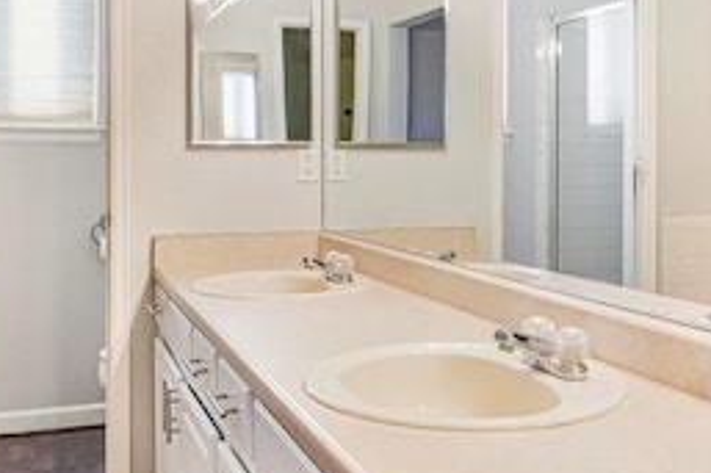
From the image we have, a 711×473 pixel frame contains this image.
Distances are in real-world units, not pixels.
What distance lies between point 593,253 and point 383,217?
0.91 m

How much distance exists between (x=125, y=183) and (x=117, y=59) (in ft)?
1.25

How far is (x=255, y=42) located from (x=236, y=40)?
0.07 m

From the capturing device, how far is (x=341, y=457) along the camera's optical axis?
0.91 meters

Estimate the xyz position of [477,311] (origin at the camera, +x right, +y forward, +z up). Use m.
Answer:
(0.26, 1.72, -0.15)

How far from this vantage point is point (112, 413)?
2590 mm

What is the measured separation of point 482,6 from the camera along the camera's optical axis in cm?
178

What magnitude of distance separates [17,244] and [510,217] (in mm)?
2317

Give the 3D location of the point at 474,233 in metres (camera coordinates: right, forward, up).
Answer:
(0.28, 1.88, 0.01)

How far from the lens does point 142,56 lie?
2483 millimetres

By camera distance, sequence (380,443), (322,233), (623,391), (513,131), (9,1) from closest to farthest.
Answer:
(380,443)
(623,391)
(513,131)
(322,233)
(9,1)

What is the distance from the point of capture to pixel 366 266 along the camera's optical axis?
7.66 ft

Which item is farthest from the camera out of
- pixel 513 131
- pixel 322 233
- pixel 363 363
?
pixel 322 233

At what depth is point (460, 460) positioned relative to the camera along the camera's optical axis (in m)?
0.89

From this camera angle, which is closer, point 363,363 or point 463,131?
point 363,363

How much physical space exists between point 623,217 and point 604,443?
543 mm

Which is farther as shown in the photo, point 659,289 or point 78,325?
point 78,325

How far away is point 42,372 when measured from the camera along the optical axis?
338cm

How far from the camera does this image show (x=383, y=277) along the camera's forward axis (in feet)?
7.27

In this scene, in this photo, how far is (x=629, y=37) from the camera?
1.35 metres

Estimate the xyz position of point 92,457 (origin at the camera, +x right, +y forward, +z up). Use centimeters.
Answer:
(-99, 314, -82)

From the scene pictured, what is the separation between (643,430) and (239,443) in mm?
715

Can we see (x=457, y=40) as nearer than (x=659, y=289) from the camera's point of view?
No
